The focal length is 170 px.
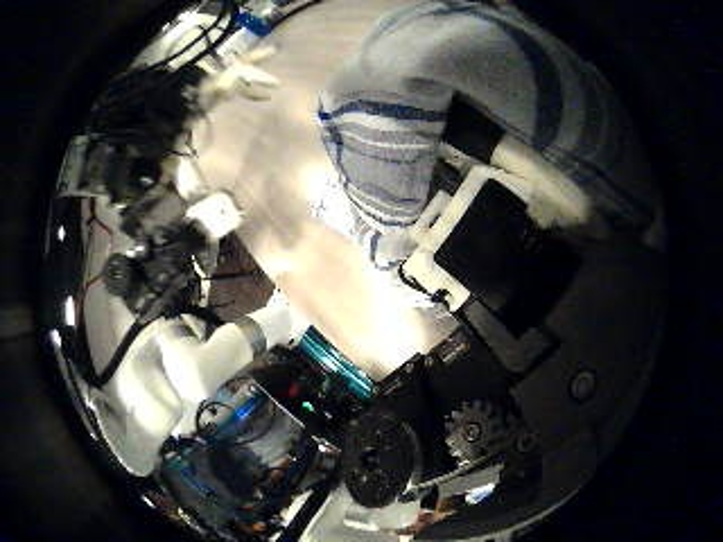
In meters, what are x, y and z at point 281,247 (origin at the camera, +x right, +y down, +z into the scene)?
(-0.136, -0.036, 0.299)

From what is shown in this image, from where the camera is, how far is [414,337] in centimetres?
23.9

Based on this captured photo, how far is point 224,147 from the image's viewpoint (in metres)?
0.329

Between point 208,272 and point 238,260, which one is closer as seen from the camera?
point 208,272

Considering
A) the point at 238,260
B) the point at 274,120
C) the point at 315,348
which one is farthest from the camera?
the point at 238,260

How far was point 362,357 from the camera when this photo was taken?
0.279 metres

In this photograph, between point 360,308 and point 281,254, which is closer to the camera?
point 360,308

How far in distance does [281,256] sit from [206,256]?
126.4cm

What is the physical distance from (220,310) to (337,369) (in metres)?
2.413

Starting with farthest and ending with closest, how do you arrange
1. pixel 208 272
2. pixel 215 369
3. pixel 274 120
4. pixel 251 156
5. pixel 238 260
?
pixel 238 260 > pixel 208 272 > pixel 251 156 > pixel 274 120 > pixel 215 369

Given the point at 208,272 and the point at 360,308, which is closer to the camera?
the point at 360,308

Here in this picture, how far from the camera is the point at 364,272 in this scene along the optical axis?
0.249 metres

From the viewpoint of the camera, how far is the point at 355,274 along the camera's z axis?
255 millimetres

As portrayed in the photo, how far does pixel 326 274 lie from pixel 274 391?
1.139 ft

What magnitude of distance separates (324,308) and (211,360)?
0.221 metres

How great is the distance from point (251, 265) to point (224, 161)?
4.309 ft

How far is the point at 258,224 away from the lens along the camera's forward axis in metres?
0.312

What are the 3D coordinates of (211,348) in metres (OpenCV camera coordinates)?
(-0.249, 0.143, 0.219)

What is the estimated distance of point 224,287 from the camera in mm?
1758

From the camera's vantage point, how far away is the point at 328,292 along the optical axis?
0.278 meters

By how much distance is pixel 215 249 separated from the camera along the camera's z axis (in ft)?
3.129

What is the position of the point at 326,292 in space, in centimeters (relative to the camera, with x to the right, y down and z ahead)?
(-4.8, 4.3, 28.0)

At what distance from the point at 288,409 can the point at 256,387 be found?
1.453 ft
